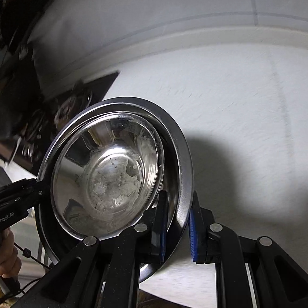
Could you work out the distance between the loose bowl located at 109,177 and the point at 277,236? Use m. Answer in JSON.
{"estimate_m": 0.200}
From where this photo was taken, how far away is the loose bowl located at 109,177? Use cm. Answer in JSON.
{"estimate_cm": 17.5}
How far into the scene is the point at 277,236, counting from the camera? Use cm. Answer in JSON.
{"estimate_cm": 12.7}
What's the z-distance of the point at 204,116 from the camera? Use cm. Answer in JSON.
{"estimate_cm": 25.1}
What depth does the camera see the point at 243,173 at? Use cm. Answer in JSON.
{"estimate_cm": 18.2}
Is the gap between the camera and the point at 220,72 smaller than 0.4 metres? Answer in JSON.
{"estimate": true}
